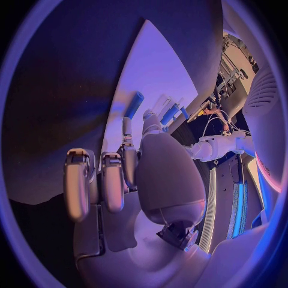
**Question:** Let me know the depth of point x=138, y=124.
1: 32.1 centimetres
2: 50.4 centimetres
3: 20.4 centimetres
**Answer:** 3

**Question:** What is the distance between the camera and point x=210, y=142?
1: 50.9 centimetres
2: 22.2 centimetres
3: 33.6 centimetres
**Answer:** 3

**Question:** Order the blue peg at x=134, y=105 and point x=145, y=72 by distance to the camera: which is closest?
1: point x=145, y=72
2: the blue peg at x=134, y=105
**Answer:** 1

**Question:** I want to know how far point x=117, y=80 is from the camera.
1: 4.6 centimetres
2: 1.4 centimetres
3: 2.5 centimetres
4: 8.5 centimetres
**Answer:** 4

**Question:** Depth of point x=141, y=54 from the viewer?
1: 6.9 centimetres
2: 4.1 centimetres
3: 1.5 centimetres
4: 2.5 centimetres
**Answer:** 1

